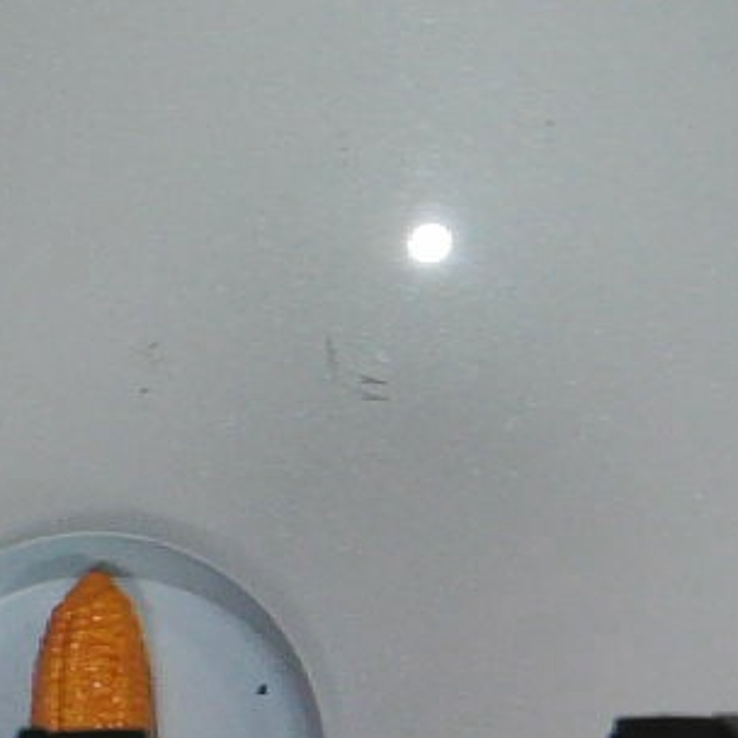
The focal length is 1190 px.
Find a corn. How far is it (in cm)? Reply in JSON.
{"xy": [95, 673], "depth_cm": 40.9}
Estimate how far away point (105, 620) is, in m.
0.42
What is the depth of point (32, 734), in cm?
10.4
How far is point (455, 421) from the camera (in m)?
0.46
